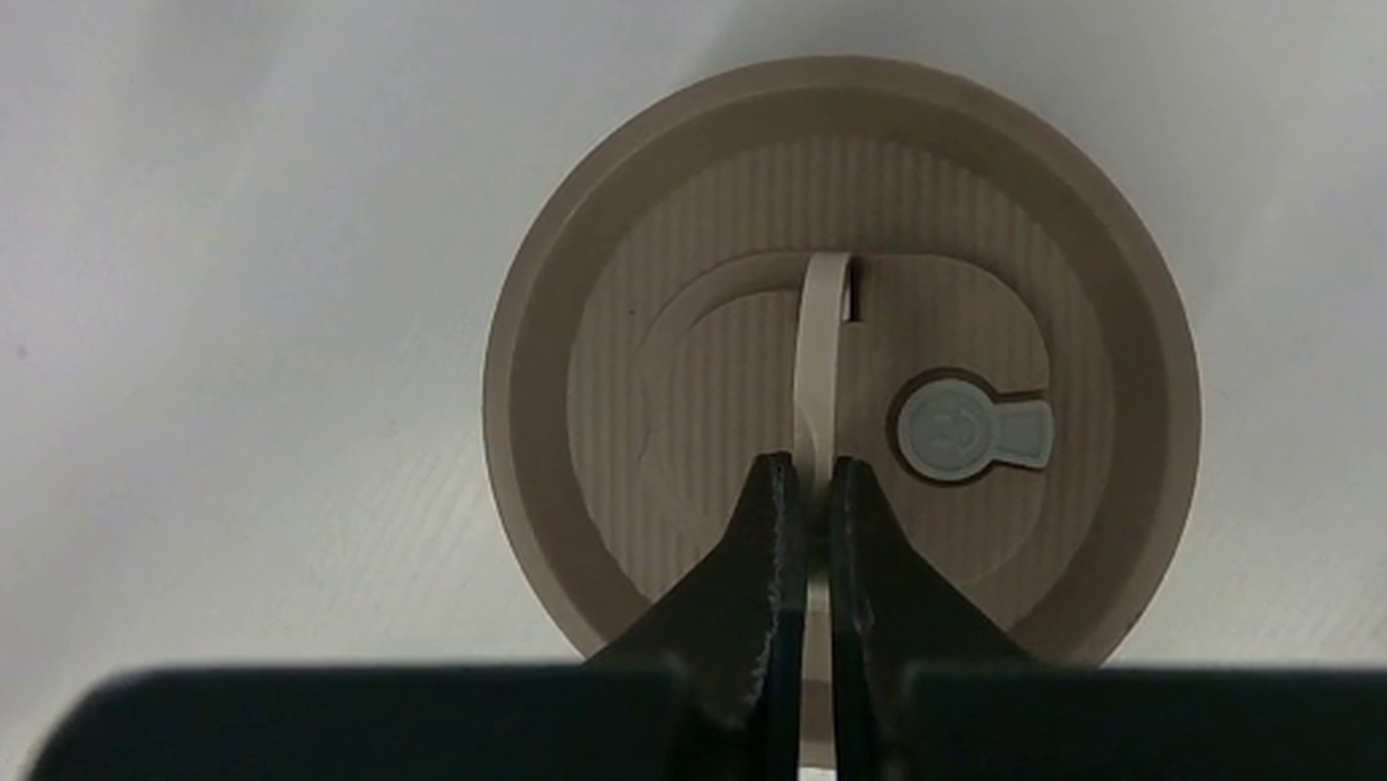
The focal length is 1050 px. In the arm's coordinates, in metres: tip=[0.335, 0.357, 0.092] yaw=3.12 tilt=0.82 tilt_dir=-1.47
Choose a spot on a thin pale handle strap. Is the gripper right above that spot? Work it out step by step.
Thin pale handle strap: at (822, 336)
Where the gripper would land: (872, 415)
Error right in the image ≈ 0.002 m
Error up in the image ≈ 0.021 m
Image right, in the arm's axes = (cos(yaw), sin(yaw)) = (cos(3.12), sin(3.12)) = (-1.000, 0.022)
Image up, in the arm's axes = (-sin(yaw), cos(yaw)) = (-0.022, -1.000)
Move = error right × image right + error up × image up = 0.002 × (-1.000, 0.022) + 0.021 × (-0.022, -1.000) = (-0.002, -0.021) m
Target = tip + move = (0.335, 0.357) + (-0.002, -0.021) = (0.333, 0.336) m
Length of the move = √((-0.002)² + (-0.021)²) = 0.021 m
Lined up (within 0.02 m)? 0.021 ≥ 0.02, so no
